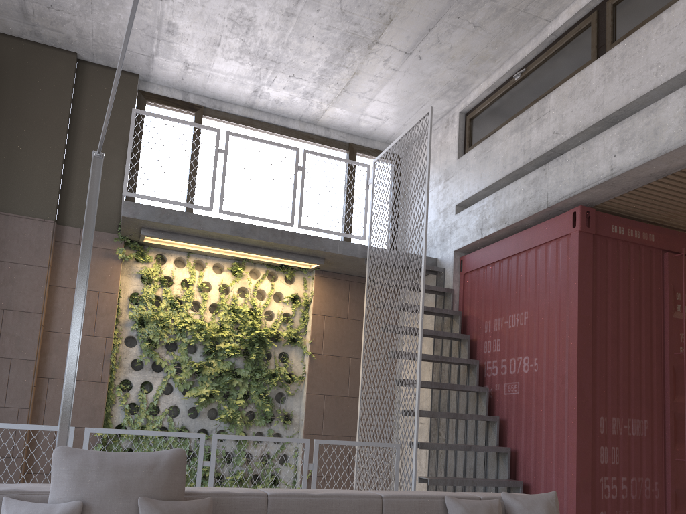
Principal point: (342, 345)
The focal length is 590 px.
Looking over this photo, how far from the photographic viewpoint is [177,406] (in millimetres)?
6939

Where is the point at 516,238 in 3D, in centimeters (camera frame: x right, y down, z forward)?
(176, -109, 598)

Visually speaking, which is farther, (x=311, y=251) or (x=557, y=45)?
(x=311, y=251)

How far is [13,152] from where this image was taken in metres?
6.29

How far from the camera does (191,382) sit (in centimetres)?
697

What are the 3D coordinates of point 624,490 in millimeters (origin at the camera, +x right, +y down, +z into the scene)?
(2442, 1256, 5092)

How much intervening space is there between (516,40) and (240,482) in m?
5.71

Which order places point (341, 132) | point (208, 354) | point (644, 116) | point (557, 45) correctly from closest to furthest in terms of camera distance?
point (644, 116)
point (557, 45)
point (208, 354)
point (341, 132)

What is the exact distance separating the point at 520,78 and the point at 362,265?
104 inches

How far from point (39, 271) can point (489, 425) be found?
4.98 metres

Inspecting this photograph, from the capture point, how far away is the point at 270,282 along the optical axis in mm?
7457

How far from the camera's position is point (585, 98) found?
16.8 feet

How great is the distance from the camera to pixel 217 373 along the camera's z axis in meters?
7.00

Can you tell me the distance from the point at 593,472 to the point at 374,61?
4794 mm

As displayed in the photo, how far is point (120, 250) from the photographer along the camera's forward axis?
6602 mm

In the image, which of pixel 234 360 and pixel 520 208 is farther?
pixel 234 360

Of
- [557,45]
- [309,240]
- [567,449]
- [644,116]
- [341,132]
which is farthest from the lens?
[341,132]

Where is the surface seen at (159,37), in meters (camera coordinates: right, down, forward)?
(-1.96, -3.29, 6.29)

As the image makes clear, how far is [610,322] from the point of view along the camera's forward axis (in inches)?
206

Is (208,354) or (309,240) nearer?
(309,240)

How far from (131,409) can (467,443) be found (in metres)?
3.86

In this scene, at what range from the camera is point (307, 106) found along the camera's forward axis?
7471 millimetres

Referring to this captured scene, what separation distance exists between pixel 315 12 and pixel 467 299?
3367 mm
